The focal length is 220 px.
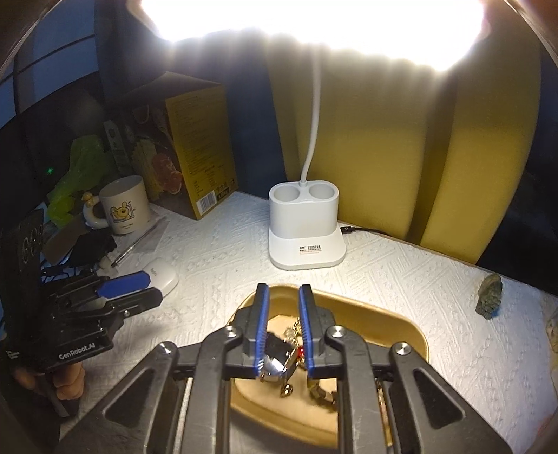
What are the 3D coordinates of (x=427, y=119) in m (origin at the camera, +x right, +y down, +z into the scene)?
(0.174, -0.128, 0.184)

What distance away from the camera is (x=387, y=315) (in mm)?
153

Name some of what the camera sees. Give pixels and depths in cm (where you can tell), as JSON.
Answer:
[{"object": "shiny metal watch case", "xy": [275, 360], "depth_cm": 12.0}, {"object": "small stone figurine", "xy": [490, 293]}, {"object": "bowl", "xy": [401, 325], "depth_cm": 14.8}]

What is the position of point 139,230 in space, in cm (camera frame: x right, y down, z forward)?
(-26.0, 0.4, 34.0)

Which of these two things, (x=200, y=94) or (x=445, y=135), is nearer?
(x=445, y=135)

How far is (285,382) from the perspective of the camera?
6.07 inches

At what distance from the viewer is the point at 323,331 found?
0.259ft

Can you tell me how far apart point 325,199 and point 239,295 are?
0.16 meters

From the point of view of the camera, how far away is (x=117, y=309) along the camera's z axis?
12.3cm

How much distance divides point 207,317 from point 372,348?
0.20 metres

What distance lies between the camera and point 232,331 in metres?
0.08

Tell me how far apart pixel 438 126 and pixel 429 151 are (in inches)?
1.47

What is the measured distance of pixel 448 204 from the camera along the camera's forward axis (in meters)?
0.21

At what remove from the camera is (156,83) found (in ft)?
0.68

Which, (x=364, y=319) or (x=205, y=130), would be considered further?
(x=205, y=130)

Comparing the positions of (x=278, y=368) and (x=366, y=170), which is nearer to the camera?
(x=278, y=368)

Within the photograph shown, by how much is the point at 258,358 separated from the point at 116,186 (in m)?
0.44

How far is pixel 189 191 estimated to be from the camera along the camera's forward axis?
0.32 m
